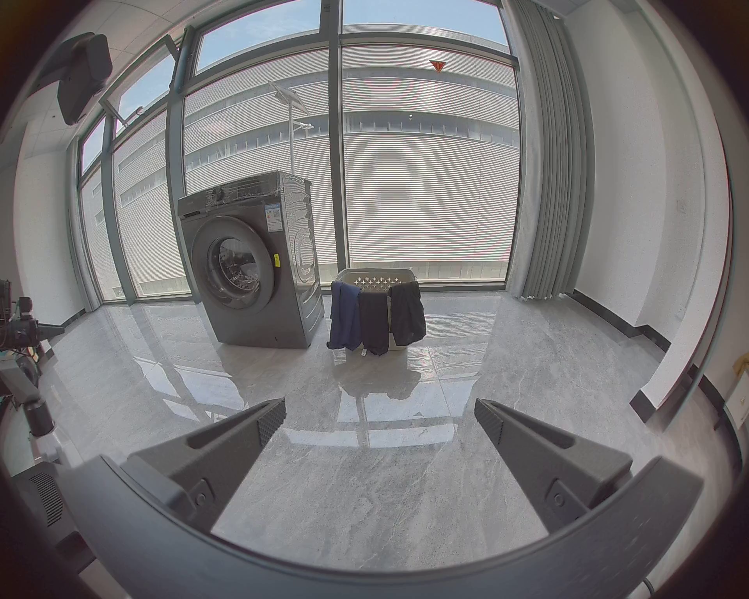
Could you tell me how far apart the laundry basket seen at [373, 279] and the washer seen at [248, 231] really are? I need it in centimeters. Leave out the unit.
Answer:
64.0
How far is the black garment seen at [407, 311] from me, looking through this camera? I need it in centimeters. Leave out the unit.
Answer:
81.6
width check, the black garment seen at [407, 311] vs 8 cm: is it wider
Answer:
yes
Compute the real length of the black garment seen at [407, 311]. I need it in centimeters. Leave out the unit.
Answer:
25.0
